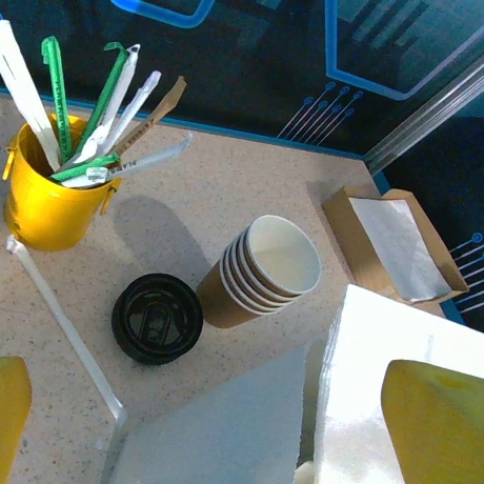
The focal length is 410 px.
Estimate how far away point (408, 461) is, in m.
0.083
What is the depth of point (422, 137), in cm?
84.4
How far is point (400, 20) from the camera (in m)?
0.615
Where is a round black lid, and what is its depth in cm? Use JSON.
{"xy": [158, 318], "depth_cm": 43.2}
